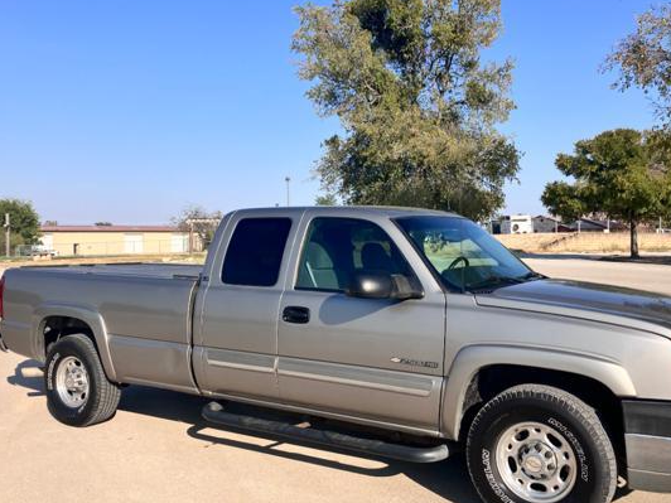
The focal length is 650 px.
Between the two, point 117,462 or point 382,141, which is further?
point 382,141

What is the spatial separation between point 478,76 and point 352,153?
636 centimetres

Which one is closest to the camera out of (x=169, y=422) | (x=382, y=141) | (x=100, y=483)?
(x=100, y=483)

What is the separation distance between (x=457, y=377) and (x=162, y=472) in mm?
2329

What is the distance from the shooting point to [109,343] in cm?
555

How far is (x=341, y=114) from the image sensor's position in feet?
84.4

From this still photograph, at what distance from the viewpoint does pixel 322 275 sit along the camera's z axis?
462 cm

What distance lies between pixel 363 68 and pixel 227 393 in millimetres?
21835

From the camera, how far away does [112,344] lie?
5.52 meters

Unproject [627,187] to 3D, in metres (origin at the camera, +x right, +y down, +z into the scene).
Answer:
(15.46, -3.41, 33.76)

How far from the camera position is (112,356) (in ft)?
18.2

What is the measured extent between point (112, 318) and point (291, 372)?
1.92m

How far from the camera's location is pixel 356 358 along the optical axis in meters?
4.21

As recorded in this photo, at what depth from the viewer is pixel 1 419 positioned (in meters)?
6.16

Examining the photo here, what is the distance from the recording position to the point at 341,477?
455cm

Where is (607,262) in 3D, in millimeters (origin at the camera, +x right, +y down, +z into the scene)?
(13829, 576, 32477)

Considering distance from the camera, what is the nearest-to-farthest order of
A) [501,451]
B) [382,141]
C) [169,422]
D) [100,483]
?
[501,451] < [100,483] < [169,422] < [382,141]

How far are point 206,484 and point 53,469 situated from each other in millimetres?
1228

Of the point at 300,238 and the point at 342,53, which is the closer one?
the point at 300,238

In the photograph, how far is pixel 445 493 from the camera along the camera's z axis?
4.25 meters

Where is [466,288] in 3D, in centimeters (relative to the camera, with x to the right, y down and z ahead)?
(84, 23, 413)

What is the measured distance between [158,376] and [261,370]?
1.11 metres

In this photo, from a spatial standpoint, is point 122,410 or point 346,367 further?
point 122,410
